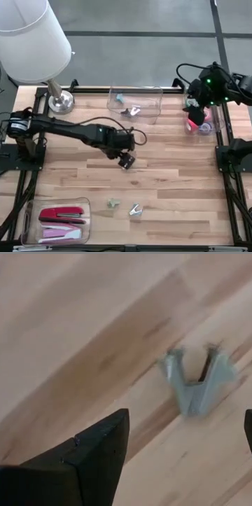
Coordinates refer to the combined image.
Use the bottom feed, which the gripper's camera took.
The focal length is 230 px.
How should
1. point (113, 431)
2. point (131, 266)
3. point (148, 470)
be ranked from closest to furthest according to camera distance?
point (113, 431) < point (131, 266) < point (148, 470)

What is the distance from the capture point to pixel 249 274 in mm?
168

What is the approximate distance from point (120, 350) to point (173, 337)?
0.042 meters

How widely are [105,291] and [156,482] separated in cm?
15.6

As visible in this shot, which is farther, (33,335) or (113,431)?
(33,335)

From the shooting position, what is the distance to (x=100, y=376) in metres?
0.174

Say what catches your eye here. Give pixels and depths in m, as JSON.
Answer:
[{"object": "stapler remover", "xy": [197, 383], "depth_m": 0.166}]

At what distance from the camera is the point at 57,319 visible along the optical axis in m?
0.166

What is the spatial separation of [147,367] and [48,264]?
0.095m

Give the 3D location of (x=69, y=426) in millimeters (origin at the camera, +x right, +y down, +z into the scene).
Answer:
(-41, 34, 178)

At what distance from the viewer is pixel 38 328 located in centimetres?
16.7

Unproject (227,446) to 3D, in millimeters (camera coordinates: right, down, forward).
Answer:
(90, 60, 189)

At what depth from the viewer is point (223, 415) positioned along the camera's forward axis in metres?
0.184

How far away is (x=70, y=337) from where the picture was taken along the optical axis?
168 millimetres

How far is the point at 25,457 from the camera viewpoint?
18.0 centimetres

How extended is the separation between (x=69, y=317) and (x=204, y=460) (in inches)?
6.24

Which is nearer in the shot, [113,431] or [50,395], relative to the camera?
[113,431]

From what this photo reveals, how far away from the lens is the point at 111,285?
0.539 ft
